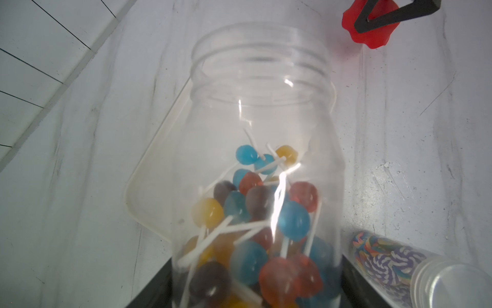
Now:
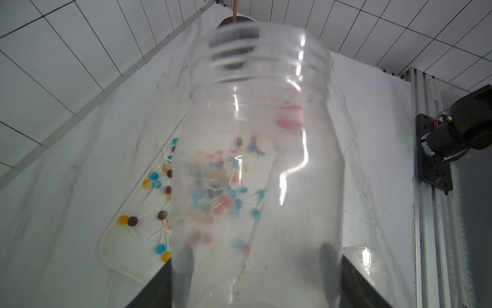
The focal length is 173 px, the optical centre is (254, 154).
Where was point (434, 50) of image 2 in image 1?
out of view
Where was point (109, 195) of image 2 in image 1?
[129, 144]
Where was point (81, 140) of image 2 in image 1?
[97, 79]
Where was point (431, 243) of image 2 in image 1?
out of view
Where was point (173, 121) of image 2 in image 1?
[193, 56]
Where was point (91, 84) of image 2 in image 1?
[99, 8]
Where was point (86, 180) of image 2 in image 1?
[106, 125]
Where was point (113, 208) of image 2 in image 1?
[134, 159]
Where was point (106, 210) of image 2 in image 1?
[127, 160]
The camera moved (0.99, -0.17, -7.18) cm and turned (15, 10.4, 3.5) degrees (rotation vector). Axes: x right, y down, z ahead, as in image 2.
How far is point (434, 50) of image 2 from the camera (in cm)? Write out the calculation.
Same point in image 1: out of view, so can't triangulate
Estimated depth ≈ 52.0 cm
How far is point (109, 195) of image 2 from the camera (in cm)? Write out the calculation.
Same point in image 1: (129, 144)
Lens distortion: small
With the camera's turn undone = (129, 144) rotated by (-15, -10.4, -3.5) degrees = (70, 203)
Parallax in x = 70 - 109 = -39 px
Pixels from centre = 70 - 254 = -184 px
Depth = (focal length · move right - pixels from centre · move ahead) / parallax = (173 · 0.99 - (-184) · (-7.18)) / (-39) = (171.27 - 1321.12) / (-39) = -1149.85 / (-39) = 29.5 cm
